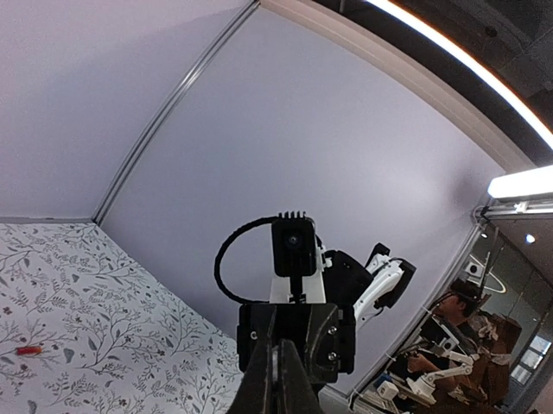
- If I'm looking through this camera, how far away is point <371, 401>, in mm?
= 851
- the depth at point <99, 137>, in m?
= 0.692
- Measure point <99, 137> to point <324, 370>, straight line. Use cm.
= 77.3
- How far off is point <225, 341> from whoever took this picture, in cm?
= 73.3
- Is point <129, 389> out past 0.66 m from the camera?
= No.
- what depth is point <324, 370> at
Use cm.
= 19.7
